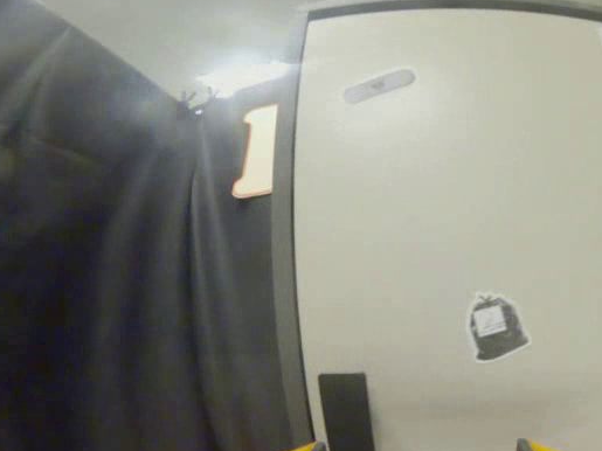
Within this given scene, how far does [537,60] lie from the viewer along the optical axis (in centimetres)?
22.8

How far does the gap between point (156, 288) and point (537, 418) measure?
2.766ft

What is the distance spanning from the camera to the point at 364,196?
0.804 feet

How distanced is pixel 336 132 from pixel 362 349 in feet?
0.552

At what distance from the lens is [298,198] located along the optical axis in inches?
10.33

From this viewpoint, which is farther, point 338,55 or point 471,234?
point 338,55

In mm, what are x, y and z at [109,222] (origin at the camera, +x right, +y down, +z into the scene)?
(-443, -30, 797)

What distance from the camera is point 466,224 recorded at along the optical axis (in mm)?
220

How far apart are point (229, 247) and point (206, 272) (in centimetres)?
8.9

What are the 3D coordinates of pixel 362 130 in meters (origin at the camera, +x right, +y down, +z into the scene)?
(0.038, -0.076, 0.256)

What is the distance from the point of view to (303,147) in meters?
0.268

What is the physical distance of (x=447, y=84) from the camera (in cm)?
24.4

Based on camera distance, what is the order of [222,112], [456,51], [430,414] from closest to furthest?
[430,414], [456,51], [222,112]

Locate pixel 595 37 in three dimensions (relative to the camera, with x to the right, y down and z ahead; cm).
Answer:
(21.8, -20.5, 21.9)

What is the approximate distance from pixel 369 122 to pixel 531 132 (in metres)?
0.110

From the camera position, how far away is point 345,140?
25.8 cm

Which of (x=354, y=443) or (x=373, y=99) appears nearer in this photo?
(x=354, y=443)

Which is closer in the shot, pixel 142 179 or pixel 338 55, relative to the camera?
pixel 338 55

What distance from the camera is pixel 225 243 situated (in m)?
0.862

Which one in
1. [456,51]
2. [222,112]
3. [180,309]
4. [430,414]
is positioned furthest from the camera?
[222,112]

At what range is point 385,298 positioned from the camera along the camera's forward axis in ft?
0.748

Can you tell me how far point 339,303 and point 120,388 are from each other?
0.714m

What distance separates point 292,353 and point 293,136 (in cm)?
17.3
